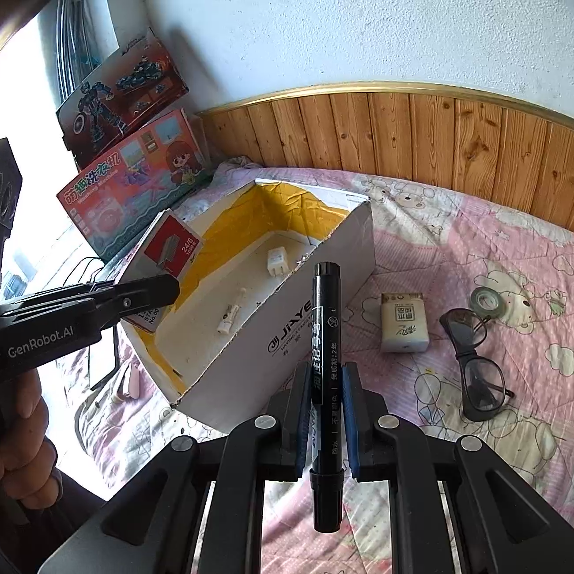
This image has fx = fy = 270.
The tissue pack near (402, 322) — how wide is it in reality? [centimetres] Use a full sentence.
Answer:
A grasp on the tissue pack near (402, 322) requires a jaw opening of about 5.4 cm.
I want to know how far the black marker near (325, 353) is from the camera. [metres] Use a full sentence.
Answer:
In camera coordinates, the black marker near (325, 353) has a depth of 0.119 m.
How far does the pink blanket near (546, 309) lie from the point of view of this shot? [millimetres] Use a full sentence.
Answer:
Along the camera's viewing axis, the pink blanket near (546, 309) is 293 mm out.
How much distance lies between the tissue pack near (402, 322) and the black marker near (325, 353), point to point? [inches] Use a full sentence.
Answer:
The distance of the tissue pack near (402, 322) from the black marker near (325, 353) is about 8.1 in.
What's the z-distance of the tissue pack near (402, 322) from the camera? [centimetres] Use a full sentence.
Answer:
The range from the camera to the tissue pack near (402, 322) is 30.3 cm.
